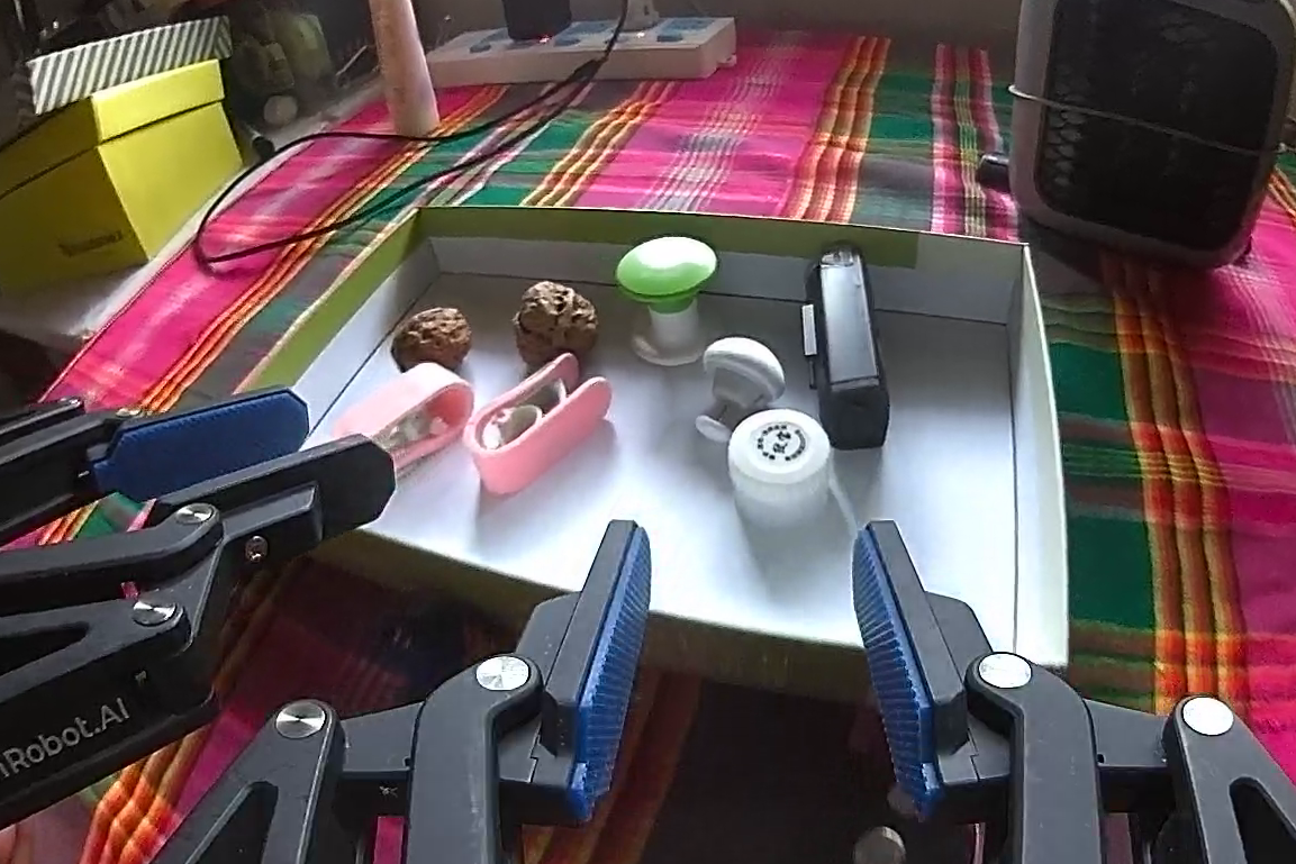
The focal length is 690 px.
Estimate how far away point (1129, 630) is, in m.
0.15
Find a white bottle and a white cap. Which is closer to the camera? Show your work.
White bottle: pixel (390, 6), depth ≈ 35.1 cm
White cap: pixel (778, 457), depth ≈ 17.5 cm
Comparison: 17.5 < 35.1
Answer: white cap
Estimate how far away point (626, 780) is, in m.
0.13
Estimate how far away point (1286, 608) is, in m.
0.14
